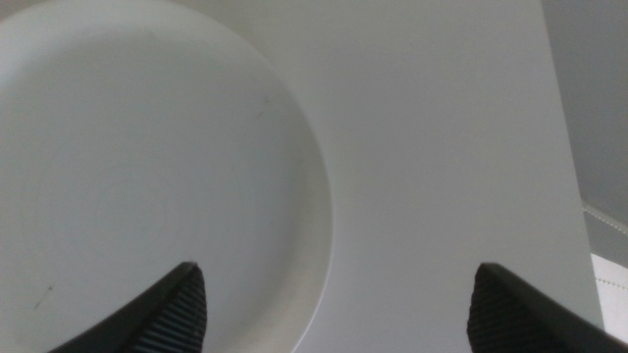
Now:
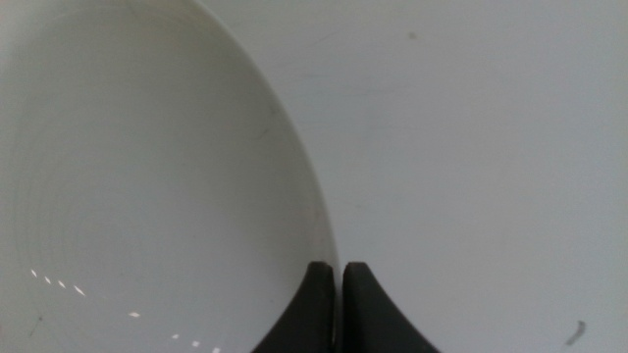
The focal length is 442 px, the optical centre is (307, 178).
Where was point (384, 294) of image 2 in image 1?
on the gripper
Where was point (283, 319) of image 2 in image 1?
on the gripper
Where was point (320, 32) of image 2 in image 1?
out of view
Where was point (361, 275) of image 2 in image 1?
on the gripper
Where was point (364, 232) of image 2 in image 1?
out of view
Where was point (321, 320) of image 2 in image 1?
on the gripper
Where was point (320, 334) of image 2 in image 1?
on the gripper
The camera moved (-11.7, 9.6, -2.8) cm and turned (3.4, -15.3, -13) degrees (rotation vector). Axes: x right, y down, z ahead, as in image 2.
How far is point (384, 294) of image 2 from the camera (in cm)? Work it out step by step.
Same point in image 1: it moves with the camera, so can't triangulate
Depth by eye ≈ 9.7 cm
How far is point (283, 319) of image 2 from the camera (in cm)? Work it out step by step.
Same point in image 1: it moves with the camera, so can't triangulate
Depth by eye ≈ 8.7 cm
